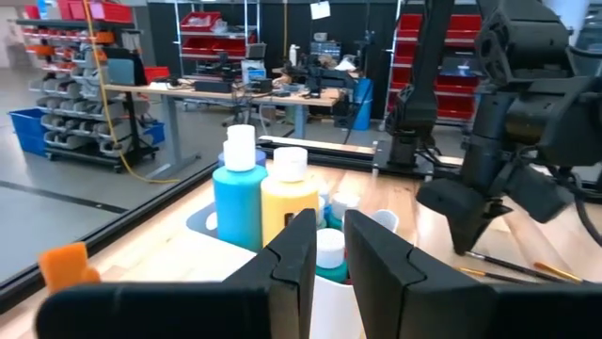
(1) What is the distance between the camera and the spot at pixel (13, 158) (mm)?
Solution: The camera is 2912 mm from the spot at pixel (13, 158).
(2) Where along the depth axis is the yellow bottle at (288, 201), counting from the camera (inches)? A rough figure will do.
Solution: That's 9 in.
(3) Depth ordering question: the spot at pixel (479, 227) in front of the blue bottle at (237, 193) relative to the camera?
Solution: nope
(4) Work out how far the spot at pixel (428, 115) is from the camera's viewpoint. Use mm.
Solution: The camera is 577 mm from the spot at pixel (428, 115).
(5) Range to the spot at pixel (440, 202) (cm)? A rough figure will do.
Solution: Roughly 33 cm.
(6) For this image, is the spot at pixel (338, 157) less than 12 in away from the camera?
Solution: nope
